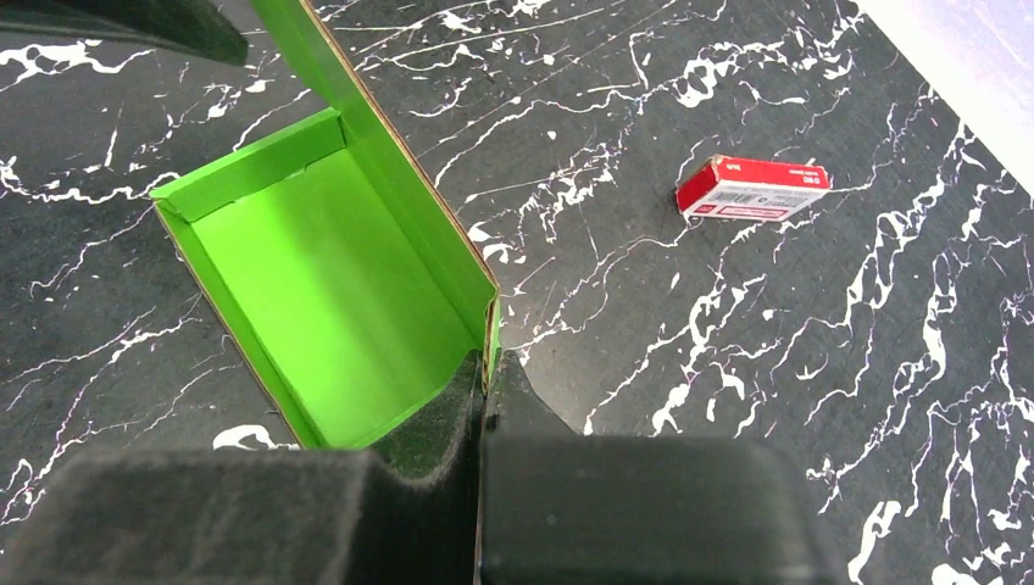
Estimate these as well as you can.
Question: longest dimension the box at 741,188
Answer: 7.4 centimeters

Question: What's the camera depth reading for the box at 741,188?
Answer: 26.9 centimeters

